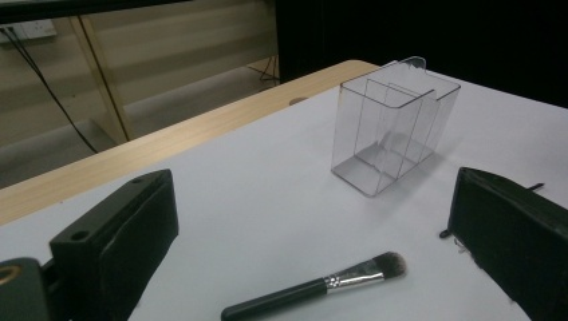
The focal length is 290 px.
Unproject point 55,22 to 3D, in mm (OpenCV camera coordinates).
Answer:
(-816, -497, 1029)

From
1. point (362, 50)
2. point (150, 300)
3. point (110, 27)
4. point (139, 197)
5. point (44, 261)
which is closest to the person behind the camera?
point (139, 197)

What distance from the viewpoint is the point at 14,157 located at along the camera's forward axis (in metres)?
1.356

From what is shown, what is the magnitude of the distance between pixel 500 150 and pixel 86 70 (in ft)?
4.535

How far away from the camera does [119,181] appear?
30.6 cm

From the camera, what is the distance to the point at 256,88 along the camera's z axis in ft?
6.171

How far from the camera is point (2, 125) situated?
1.044 meters

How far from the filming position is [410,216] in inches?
10.63

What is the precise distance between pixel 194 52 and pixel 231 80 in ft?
1.654

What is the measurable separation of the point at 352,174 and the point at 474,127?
221mm

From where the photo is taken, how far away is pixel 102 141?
143.5cm

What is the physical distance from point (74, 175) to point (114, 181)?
82 mm

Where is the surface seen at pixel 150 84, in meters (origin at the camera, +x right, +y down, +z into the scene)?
(-0.635, -0.362, 1.374)

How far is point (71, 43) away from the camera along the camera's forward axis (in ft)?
3.576

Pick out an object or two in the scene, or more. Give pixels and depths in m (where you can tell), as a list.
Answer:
- clear three-compartment organizer [391, 127]
- black-handled makeup brush [315, 289]: 0.204 m

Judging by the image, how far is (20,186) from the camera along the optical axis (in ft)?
1.082

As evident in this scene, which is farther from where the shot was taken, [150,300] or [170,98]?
[170,98]

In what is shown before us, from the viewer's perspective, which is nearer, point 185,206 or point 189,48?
point 185,206
